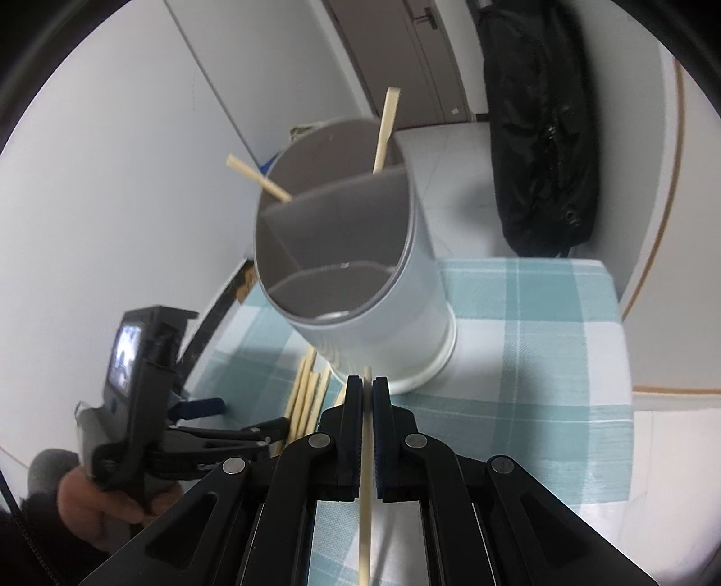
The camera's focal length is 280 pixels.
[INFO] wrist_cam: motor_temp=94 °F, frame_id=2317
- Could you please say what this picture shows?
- A black gripper holds a thin wooden stick in front of a grey divided container with two more sticks in it, on a teal and white checked cloth, while a hand holds another black gripper device at the left.
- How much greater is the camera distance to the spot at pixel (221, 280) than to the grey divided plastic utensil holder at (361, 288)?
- 95.0 cm
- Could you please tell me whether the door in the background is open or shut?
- It looks shut.
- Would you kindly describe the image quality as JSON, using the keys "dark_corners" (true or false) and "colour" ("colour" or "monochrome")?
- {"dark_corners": true, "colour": "colour"}
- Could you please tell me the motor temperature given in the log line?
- The motor temperature in the log line is 94 °F.
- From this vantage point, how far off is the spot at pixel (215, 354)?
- 31.1 cm
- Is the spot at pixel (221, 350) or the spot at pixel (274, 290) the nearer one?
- the spot at pixel (274, 290)
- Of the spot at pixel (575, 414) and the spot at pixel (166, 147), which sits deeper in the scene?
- the spot at pixel (166, 147)
